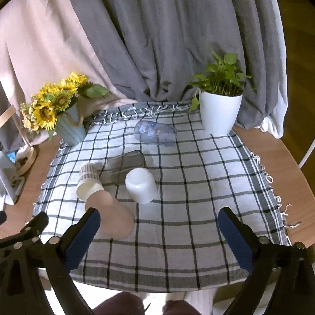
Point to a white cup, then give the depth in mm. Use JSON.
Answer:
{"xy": [141, 185], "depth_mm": 305}

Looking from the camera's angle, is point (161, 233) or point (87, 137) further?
point (87, 137)

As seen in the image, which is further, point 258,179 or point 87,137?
point 87,137

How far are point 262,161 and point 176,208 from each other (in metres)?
0.31

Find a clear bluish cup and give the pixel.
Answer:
(155, 133)

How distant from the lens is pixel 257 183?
0.33 metres

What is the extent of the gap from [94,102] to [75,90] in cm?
17.6

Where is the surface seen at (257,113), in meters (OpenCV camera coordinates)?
(0.358, -0.164, 0.433)

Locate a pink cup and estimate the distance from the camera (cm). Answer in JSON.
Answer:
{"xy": [113, 215], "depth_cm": 23.2}

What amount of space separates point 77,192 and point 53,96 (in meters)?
0.32

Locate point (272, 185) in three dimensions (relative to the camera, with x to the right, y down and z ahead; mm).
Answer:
(323, 72, 321)

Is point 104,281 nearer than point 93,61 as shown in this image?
Yes

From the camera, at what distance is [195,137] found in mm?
484

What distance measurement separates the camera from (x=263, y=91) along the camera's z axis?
1.172ft

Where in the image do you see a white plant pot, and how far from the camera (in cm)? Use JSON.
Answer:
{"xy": [219, 111], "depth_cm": 40.2}

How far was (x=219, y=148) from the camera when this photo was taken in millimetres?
434

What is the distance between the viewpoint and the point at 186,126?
53.1 centimetres

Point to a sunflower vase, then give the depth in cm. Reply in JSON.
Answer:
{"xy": [70, 128], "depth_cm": 48.8}

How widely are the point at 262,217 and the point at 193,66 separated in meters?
0.56

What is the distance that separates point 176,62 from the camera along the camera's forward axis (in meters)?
0.42

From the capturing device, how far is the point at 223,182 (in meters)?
0.35

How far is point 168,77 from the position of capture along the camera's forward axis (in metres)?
0.48

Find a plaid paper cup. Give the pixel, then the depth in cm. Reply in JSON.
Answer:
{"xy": [89, 180], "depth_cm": 32.5}
